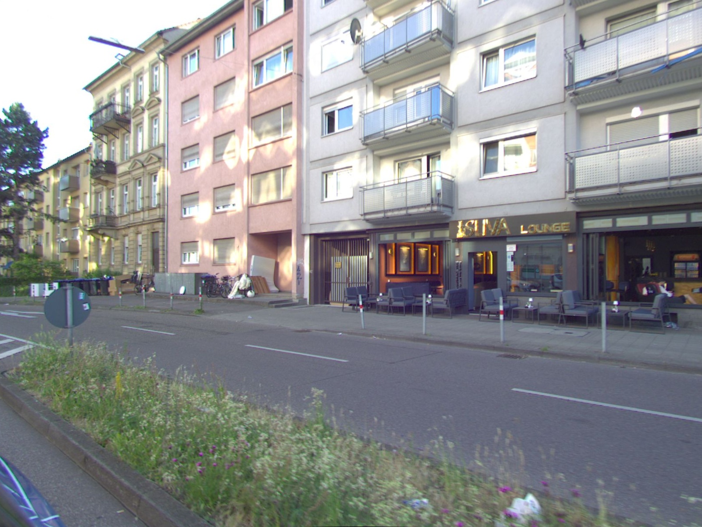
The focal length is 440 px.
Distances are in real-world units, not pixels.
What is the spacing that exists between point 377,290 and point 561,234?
7.12 m

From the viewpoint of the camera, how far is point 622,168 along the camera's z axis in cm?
1163

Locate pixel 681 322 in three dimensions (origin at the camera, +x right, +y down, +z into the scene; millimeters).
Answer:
(8421, 1465, 10941)

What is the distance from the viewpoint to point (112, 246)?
1391 inches

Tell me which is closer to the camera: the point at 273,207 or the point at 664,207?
the point at 664,207

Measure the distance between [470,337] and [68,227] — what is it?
141ft

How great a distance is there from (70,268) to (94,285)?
1562 cm

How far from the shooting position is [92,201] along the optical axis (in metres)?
37.7

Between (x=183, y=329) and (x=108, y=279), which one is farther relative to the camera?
(x=108, y=279)

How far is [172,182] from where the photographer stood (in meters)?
28.5

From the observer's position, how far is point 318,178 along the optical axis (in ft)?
63.3

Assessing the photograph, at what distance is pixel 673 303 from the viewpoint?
433 inches

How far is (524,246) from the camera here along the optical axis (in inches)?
535

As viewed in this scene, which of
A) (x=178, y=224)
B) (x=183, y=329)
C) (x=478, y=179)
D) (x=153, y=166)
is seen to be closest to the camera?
(x=183, y=329)

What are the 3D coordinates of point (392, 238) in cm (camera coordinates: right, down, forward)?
(167, -97, 1729)

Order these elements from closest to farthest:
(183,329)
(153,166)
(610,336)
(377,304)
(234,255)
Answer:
1. (610,336)
2. (183,329)
3. (377,304)
4. (234,255)
5. (153,166)

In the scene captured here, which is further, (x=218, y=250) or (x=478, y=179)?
(x=218, y=250)

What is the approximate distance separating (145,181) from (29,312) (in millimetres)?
12949

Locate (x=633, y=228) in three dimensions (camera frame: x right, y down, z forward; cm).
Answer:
(765, -91, 1164)

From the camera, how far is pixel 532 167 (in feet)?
43.6

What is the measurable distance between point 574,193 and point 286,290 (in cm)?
1519

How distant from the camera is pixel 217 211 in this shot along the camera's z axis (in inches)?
991

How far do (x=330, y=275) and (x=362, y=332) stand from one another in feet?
27.8
